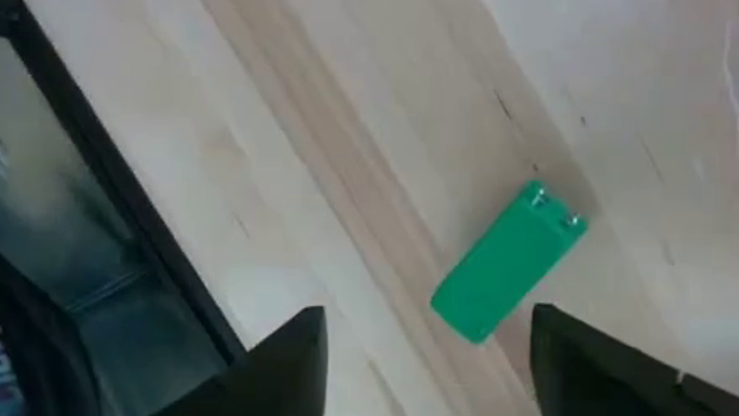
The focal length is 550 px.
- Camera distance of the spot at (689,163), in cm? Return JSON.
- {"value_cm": 11.8}
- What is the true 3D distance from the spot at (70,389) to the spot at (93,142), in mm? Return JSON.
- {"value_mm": 447}
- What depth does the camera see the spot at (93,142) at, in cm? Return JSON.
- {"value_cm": 21.6}
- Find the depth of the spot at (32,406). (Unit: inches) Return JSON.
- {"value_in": 21.4}
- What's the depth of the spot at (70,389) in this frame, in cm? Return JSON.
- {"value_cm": 55.7}
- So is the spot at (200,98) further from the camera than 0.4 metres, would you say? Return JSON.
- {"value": false}
